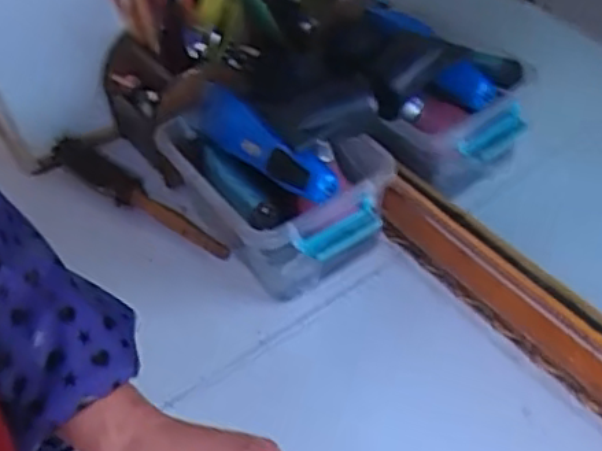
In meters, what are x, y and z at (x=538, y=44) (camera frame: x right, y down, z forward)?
(0.296, -0.226, 0.991)

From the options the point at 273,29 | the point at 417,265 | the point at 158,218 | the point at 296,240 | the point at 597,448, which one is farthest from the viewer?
the point at 273,29

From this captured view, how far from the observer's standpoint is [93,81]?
0.858 meters

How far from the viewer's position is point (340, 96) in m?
0.665

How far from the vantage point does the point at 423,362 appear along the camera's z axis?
25.55 inches

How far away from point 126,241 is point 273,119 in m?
0.206

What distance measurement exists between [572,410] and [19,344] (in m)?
0.393

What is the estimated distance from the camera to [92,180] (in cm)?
82.5

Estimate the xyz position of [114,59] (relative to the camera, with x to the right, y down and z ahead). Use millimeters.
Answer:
(-190, -170, 836)

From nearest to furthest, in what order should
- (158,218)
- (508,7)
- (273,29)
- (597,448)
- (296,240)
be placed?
1. (597,448)
2. (296,240)
3. (158,218)
4. (273,29)
5. (508,7)

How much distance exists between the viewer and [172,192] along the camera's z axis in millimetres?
813

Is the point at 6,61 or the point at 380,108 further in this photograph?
the point at 6,61

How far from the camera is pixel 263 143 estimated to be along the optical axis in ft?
2.174

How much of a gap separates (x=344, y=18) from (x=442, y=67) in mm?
148

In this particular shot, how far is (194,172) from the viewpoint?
69.7 cm

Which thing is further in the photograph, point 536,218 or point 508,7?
point 508,7

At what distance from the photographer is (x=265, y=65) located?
30.48 inches

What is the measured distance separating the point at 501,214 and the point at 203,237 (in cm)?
30.3

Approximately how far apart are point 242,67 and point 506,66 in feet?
0.826

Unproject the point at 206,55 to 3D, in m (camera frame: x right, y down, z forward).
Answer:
(-0.092, -0.166, 0.790)

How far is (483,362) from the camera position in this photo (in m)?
0.630

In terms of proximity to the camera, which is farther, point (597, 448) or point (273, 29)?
point (273, 29)

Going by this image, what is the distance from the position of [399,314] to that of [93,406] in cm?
32.6
